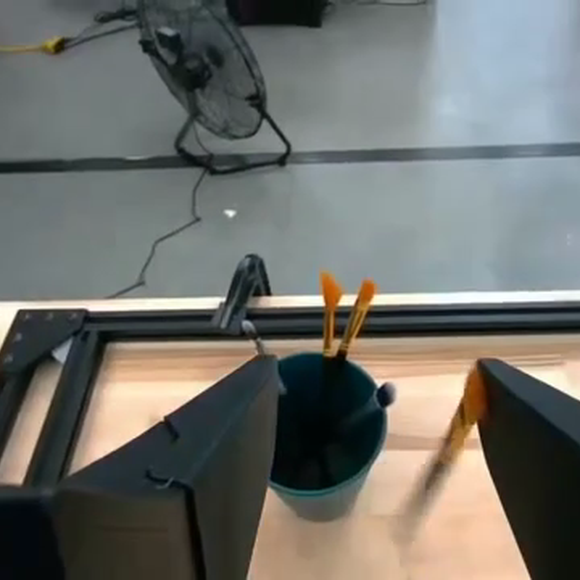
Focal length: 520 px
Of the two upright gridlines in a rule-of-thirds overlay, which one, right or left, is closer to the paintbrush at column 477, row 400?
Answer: right
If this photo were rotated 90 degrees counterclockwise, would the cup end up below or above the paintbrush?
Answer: below
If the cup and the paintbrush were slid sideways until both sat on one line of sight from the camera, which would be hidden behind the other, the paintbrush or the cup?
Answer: the cup
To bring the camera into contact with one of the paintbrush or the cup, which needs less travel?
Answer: the paintbrush
